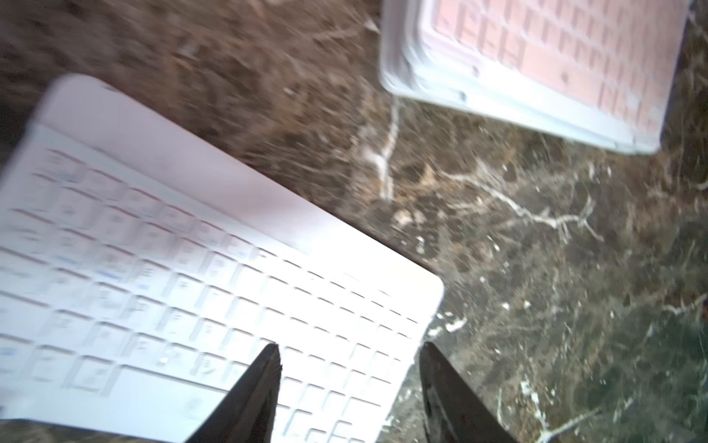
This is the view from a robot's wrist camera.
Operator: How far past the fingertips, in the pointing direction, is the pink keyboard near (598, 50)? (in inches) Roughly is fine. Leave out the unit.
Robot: 5
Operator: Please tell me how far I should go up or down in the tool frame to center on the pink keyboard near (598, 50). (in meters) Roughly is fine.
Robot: 0.11 up
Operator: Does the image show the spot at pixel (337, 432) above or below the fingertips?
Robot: below
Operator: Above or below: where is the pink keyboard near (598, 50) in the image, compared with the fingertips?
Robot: above
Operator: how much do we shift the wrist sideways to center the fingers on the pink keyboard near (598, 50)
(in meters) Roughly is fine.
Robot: 0.17 to the right
